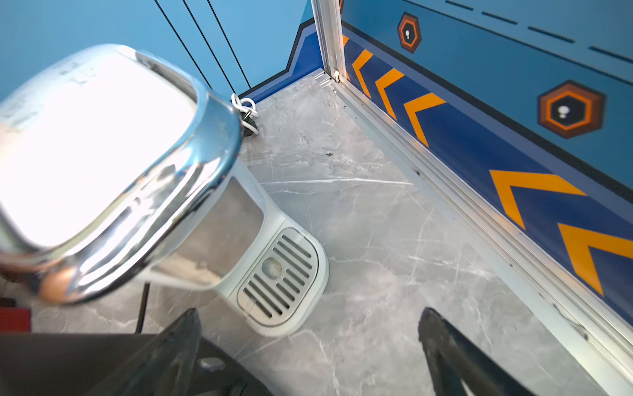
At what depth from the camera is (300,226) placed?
0.31 metres

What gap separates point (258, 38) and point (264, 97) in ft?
0.36

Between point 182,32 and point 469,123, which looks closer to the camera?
point 469,123

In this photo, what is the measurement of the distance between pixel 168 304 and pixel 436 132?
451mm

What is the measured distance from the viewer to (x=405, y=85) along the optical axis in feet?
1.16

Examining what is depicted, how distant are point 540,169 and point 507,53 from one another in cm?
11.2

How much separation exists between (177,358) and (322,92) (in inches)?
17.82

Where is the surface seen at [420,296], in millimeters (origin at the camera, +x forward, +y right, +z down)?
(234, 117, 101)

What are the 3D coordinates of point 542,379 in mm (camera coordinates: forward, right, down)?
(184, 193, 144)

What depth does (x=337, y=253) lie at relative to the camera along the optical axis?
0.918ft

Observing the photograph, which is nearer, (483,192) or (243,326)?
(243,326)

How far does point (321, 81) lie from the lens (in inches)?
18.72

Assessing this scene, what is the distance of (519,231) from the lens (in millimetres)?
277

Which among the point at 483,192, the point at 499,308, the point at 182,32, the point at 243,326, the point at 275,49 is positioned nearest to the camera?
the point at 499,308

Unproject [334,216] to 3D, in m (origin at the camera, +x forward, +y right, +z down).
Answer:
(0.306, 0.034, 0.028)

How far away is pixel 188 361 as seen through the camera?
0.278ft

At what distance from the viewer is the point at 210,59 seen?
42.2 cm

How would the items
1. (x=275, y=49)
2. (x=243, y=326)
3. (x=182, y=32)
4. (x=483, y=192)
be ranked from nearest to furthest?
1. (x=243, y=326)
2. (x=483, y=192)
3. (x=182, y=32)
4. (x=275, y=49)

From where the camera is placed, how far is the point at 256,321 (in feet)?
0.86

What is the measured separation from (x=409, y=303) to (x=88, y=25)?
1.824ft

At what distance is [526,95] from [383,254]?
0.20m

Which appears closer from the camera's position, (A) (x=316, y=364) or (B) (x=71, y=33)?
(A) (x=316, y=364)

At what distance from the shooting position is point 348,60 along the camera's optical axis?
474 mm
